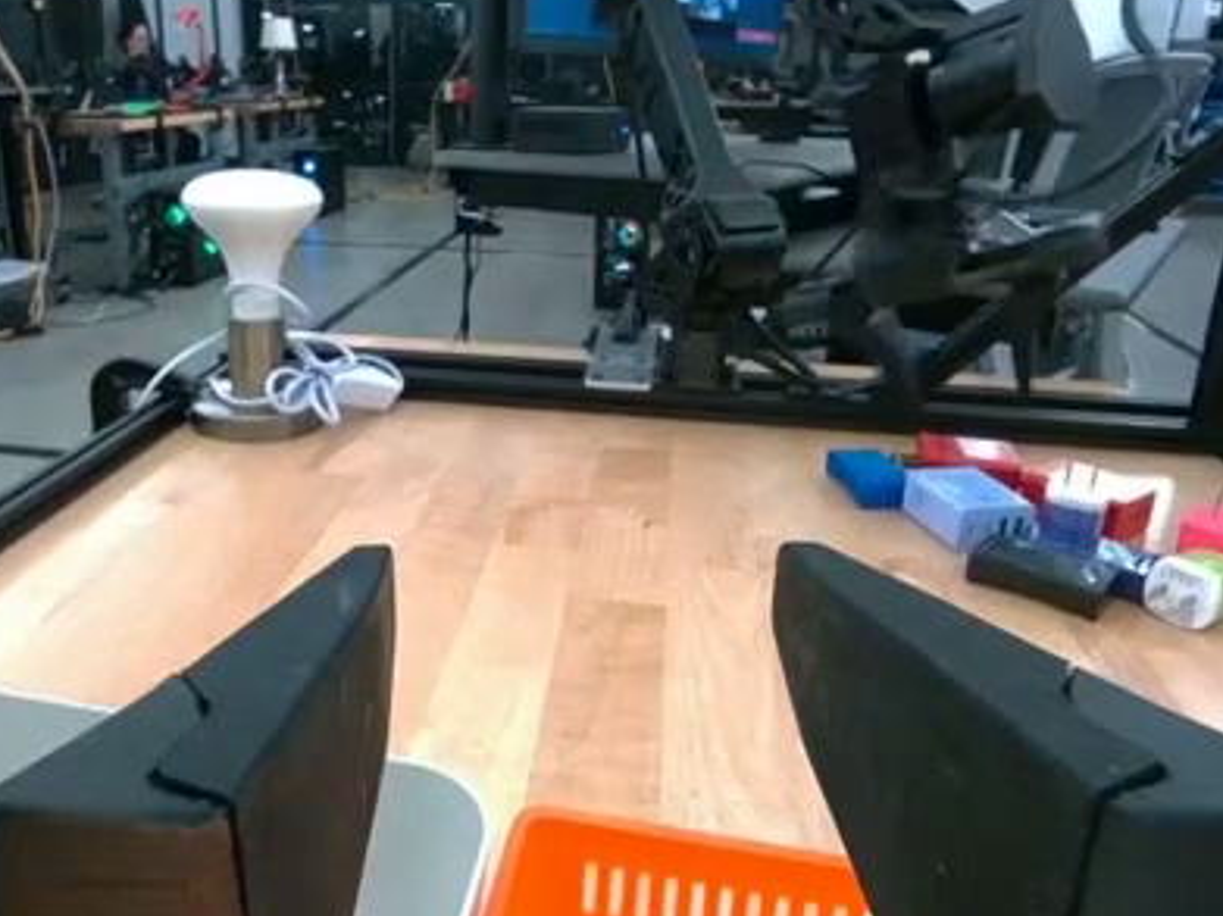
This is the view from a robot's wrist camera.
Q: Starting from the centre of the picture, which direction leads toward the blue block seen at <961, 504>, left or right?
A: right
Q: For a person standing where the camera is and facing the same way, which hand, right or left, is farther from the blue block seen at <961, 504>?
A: left
